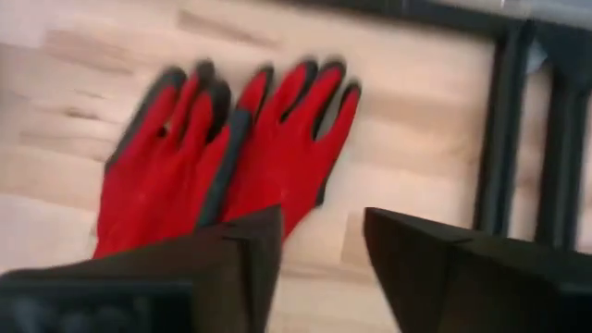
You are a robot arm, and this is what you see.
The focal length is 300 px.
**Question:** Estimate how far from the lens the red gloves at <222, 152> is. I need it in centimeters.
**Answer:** 23.0 centimetres

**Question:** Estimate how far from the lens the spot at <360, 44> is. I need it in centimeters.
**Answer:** 26.7 centimetres

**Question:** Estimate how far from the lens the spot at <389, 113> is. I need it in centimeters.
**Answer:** 26.2 centimetres

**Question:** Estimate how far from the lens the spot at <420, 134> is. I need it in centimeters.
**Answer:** 26.0 centimetres

